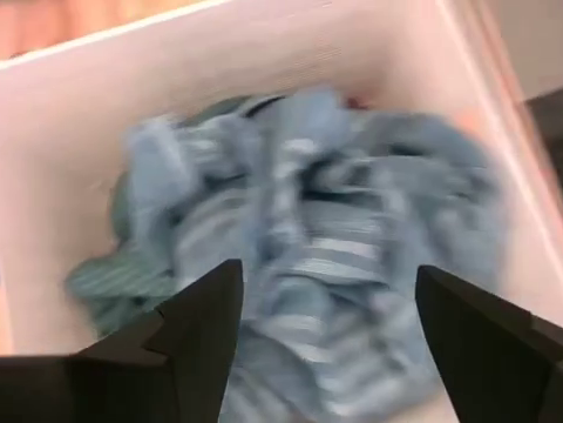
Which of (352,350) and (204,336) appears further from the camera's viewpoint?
(352,350)

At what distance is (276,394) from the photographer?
0.218 m

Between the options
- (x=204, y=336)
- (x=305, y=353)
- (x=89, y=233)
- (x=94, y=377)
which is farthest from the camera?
(x=89, y=233)

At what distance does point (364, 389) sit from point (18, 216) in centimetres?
29.3

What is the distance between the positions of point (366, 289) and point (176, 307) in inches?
6.29

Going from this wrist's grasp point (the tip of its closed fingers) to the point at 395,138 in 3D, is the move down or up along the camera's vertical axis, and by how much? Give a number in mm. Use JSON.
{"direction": "up", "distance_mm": 69}

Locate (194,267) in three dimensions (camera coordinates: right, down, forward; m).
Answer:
(-0.056, 0.036, 0.245)

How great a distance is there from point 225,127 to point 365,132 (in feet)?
0.305

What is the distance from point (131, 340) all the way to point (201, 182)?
197mm

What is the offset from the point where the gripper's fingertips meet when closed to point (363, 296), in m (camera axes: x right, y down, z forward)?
(0.032, 0.030, 0.109)

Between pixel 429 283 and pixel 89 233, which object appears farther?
pixel 89 233

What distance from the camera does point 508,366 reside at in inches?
2.60

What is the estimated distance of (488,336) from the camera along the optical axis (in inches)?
2.81

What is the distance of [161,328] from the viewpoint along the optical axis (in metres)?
0.067

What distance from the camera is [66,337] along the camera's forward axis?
30.1cm

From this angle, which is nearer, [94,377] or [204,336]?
[94,377]

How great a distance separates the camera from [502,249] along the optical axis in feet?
0.760

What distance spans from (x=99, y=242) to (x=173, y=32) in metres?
0.217

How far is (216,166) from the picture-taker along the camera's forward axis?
251mm

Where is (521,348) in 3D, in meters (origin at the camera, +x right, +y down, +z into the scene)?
(0.041, 0.023, 0.063)

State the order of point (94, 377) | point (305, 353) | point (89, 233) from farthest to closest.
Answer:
1. point (89, 233)
2. point (305, 353)
3. point (94, 377)

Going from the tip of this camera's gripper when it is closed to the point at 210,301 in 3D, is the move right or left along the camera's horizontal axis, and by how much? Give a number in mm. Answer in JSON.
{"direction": "left", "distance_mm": 30}

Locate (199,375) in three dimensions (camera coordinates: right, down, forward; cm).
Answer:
(-1.5, 3.1, 7.2)

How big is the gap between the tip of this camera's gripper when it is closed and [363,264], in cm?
11.1

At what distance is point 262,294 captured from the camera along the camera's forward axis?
220mm

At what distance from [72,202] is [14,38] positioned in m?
0.305

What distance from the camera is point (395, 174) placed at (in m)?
0.235
